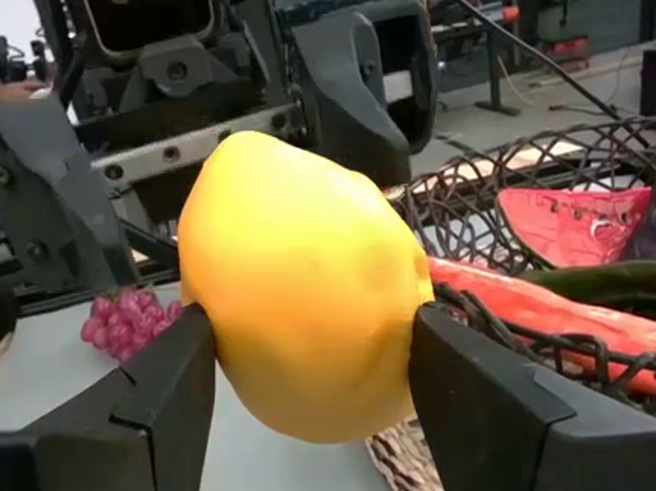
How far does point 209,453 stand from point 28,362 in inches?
9.68

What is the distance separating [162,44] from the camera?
16.9 cm

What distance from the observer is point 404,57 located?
0.620 feet

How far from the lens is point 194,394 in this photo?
0.078 metres

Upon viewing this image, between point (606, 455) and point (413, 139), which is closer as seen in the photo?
point (606, 455)

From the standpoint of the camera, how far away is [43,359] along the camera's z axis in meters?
0.441

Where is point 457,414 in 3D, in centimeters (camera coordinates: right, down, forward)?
(2.1, 2.8, 8.4)

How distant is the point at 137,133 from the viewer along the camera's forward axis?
6.47 inches

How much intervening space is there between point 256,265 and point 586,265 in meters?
0.279

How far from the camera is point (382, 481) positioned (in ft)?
0.893

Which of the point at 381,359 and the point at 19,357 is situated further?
the point at 19,357

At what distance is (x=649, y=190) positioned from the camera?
1.177 ft

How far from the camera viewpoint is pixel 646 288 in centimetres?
29.0

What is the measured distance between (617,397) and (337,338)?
123 millimetres

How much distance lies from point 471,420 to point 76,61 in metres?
0.173

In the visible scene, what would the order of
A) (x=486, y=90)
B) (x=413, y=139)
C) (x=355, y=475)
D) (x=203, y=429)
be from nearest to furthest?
1. (x=203, y=429)
2. (x=413, y=139)
3. (x=355, y=475)
4. (x=486, y=90)

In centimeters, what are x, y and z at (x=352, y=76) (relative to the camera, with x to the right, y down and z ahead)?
(0.7, -5.2, 15.3)

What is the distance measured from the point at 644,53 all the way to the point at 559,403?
3.664 m

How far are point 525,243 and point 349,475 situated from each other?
0.654 ft

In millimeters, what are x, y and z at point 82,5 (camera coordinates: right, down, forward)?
(-84, -82, 160)

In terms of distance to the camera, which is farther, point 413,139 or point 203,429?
point 413,139

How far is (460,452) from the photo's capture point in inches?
3.28

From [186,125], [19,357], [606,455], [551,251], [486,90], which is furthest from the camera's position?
[486,90]
